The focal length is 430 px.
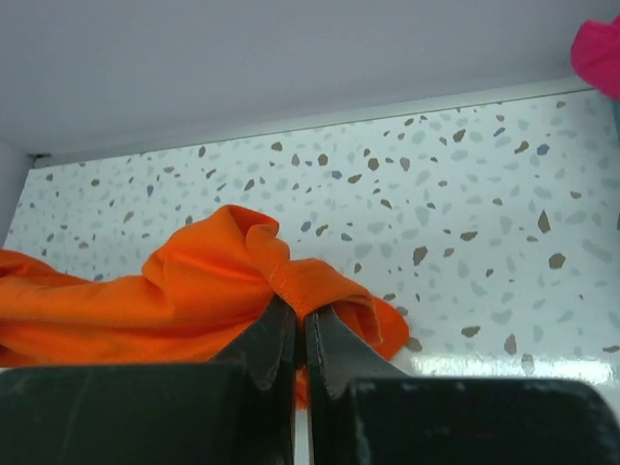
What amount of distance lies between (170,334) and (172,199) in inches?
20.33

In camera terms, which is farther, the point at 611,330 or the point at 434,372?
the point at 611,330

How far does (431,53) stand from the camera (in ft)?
1.66

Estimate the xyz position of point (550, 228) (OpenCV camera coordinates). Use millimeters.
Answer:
(259, -4, 459)

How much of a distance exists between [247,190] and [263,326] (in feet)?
1.70

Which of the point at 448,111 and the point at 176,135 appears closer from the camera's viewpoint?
the point at 448,111

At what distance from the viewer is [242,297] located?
14.3cm

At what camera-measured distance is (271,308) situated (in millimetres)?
113

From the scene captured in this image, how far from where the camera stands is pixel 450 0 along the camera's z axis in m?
0.44

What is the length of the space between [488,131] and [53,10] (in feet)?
1.74

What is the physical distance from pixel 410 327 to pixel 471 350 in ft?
0.22

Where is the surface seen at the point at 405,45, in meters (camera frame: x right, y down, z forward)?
(0.111, -0.217, 0.499)

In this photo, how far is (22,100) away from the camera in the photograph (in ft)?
2.12

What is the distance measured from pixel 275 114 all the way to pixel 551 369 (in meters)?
0.47

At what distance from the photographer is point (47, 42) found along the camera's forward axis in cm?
53.0

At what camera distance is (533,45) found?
1.598ft

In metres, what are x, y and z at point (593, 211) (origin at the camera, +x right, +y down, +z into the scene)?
(0.301, -0.022, 0.451)

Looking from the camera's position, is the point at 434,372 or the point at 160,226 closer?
the point at 434,372

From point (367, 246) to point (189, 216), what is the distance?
26.8 centimetres

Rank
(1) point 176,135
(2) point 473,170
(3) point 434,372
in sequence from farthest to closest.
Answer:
1. (1) point 176,135
2. (2) point 473,170
3. (3) point 434,372

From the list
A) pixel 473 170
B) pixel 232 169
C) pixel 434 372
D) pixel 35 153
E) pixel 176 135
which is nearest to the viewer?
pixel 434 372

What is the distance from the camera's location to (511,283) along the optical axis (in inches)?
17.73

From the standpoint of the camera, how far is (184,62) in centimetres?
54.6
